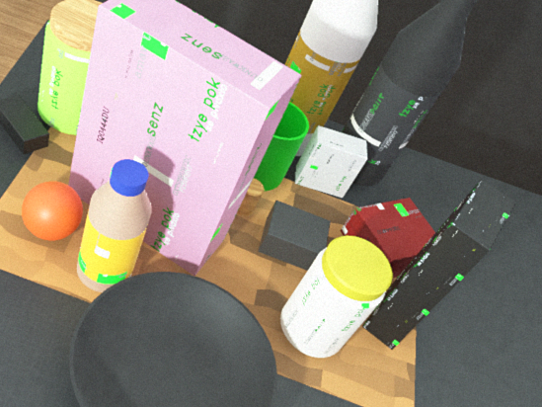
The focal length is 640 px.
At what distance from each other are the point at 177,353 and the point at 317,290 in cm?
13.8

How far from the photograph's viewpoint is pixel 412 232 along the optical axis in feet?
2.408

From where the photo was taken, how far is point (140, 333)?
0.580m

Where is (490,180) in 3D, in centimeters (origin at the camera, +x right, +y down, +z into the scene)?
(30.6, -3.3, 92.8)

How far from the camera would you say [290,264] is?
2.296ft

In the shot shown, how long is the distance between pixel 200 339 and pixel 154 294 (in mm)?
60

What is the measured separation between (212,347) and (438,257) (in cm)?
21.9

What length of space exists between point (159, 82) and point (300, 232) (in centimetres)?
24.6

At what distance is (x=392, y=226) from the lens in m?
0.729

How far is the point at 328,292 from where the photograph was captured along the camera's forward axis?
0.565m

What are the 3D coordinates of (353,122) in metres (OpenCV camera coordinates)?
(0.100, -0.099, 0.787)

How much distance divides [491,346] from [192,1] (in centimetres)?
73.7

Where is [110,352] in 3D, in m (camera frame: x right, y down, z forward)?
(-0.140, 0.130, 0.555)

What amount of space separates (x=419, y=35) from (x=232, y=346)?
37.7 cm

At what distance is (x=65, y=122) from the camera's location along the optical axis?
69.4 cm

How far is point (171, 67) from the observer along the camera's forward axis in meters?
0.506

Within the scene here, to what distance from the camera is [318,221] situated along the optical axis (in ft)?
2.327

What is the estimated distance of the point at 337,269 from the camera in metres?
0.560
